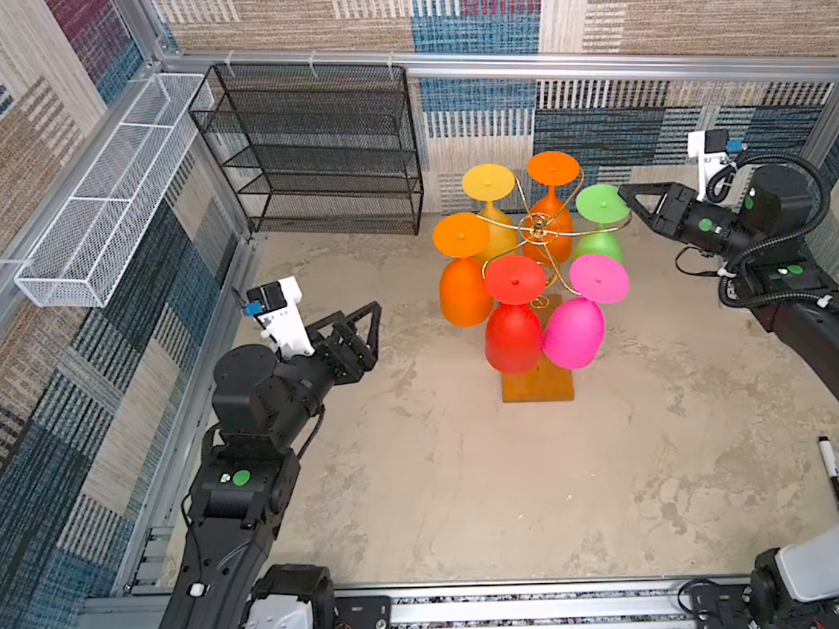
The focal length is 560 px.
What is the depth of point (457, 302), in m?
0.804
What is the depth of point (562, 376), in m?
0.965
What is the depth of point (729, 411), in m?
0.948
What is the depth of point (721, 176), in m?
0.696
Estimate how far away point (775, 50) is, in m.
0.989
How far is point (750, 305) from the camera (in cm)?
62.3
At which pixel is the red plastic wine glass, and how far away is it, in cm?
(514, 337), 75.8 cm
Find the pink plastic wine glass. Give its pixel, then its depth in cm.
(573, 341), 78.4 cm
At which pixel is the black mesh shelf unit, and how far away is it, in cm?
(301, 148), 112.6 cm
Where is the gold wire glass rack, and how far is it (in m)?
(540, 384), 0.961 m
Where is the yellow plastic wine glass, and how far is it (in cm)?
(489, 183), 80.6 cm
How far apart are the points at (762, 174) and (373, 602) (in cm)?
73.9
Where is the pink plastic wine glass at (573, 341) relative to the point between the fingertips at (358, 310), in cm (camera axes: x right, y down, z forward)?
28.5, 4.7, 5.8
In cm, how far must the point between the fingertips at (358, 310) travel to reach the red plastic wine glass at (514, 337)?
20.7
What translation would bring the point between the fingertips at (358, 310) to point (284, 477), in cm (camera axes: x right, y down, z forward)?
-2.7, 14.8, -18.4
